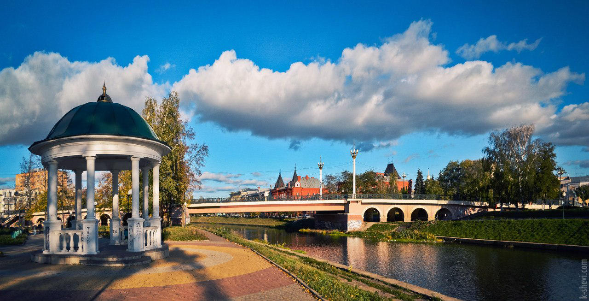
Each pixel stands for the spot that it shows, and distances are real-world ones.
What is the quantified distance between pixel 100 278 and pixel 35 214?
59167 mm

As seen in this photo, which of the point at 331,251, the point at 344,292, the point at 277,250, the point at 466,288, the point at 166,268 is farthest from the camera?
the point at 331,251

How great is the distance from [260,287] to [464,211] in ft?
220

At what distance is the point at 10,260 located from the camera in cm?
1778

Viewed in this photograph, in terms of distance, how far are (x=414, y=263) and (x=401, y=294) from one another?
14.3 metres

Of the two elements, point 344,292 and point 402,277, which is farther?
point 402,277

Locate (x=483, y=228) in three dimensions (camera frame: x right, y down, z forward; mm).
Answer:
(23122, 9496, 43938)

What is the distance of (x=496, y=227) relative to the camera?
43.0 metres

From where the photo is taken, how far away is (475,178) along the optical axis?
64.1 metres

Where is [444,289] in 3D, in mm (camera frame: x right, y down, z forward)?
(7577, 7030, 18203)

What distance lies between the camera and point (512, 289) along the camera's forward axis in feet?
60.6

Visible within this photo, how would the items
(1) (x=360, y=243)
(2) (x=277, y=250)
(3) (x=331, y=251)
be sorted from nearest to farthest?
(2) (x=277, y=250), (3) (x=331, y=251), (1) (x=360, y=243)

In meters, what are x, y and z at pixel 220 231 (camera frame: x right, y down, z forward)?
(-8.00, 8.71, 38.72)

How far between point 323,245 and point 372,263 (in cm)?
1529

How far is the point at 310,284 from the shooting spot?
499 inches

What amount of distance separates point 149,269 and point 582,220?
41.6 meters

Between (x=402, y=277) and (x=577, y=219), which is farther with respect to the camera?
(x=577, y=219)

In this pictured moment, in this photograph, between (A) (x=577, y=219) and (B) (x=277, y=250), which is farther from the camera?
(A) (x=577, y=219)

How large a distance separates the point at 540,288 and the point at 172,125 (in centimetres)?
3551

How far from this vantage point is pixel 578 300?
1630 cm

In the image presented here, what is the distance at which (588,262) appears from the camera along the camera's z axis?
27.0m

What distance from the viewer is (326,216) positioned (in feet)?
226

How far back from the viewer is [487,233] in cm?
4219
